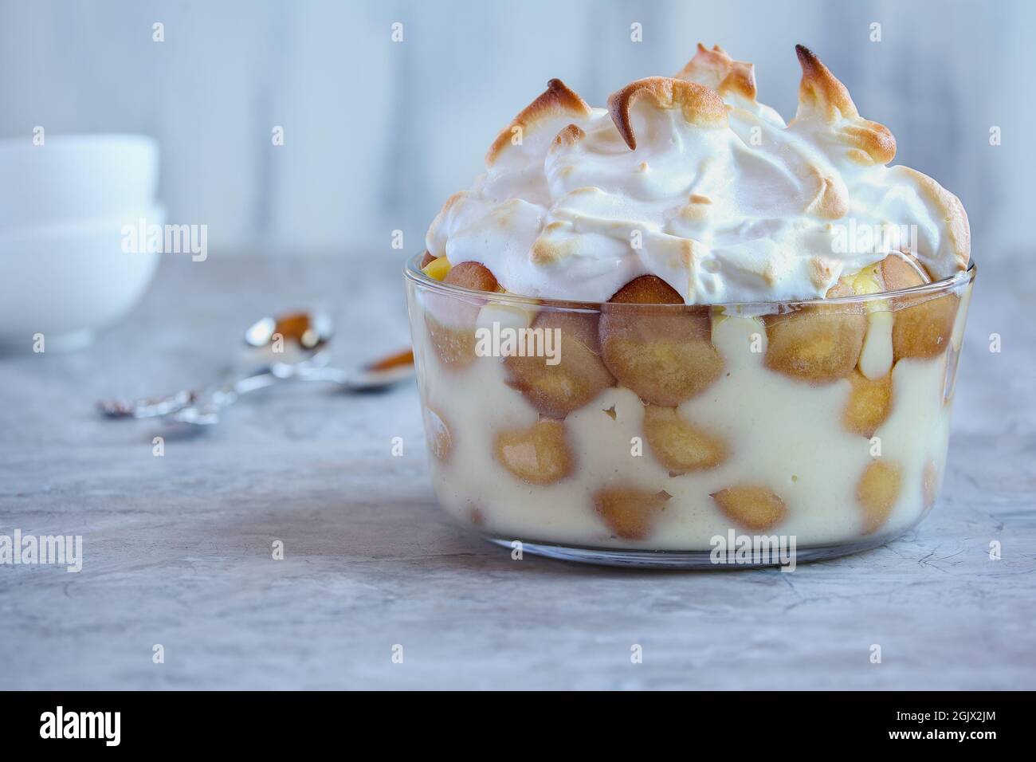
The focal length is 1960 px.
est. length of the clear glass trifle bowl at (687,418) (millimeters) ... 169
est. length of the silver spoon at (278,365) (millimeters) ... 152
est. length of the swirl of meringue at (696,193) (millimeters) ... 166
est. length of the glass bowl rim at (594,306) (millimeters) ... 190
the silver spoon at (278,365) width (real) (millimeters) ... 31
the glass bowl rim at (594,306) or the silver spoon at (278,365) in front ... glass bowl rim
